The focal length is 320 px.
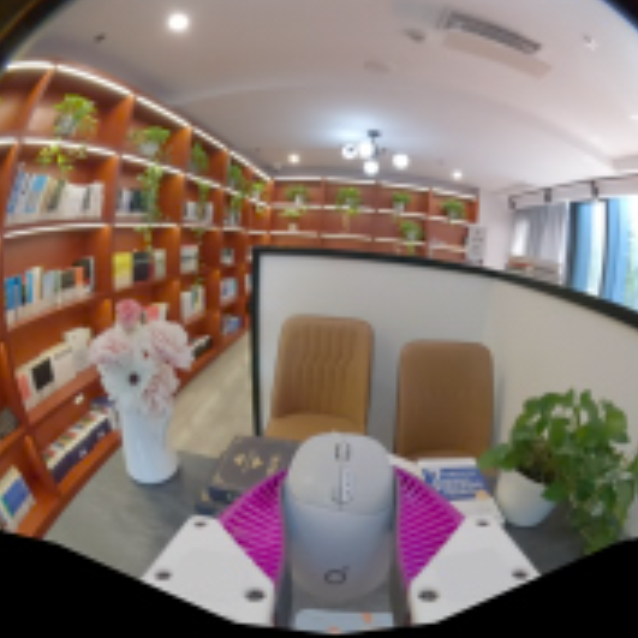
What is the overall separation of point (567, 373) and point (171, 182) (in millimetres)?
2736

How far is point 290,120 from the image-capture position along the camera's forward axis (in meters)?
2.392

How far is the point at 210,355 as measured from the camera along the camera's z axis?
3.092 metres

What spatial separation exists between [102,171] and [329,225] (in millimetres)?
3554

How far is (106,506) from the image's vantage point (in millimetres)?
415

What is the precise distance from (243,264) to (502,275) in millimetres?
3461

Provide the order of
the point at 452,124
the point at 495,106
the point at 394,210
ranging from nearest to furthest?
the point at 495,106
the point at 452,124
the point at 394,210

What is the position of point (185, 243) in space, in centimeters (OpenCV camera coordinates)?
(-123.1, -71.8, 267.7)

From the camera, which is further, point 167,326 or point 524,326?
point 524,326

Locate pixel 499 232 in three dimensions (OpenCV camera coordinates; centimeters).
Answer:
(266.8, -136.8, 406.1)

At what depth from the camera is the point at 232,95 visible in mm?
1775

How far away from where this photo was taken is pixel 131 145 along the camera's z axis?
1613 mm

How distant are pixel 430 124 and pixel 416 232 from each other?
238.0cm

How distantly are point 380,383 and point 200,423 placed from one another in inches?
54.56

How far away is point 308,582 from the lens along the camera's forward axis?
0.367 feet

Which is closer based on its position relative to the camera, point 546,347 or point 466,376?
point 546,347

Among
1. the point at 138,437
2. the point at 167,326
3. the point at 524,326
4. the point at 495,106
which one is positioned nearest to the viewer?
the point at 167,326

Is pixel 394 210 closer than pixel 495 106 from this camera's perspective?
No

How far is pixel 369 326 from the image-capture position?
4.446 feet

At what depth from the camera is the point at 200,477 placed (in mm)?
559

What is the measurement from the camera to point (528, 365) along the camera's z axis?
3.167 ft

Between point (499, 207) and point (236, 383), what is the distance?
4.330m

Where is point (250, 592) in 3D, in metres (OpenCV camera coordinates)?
(-0.019, 0.070, 0.056)
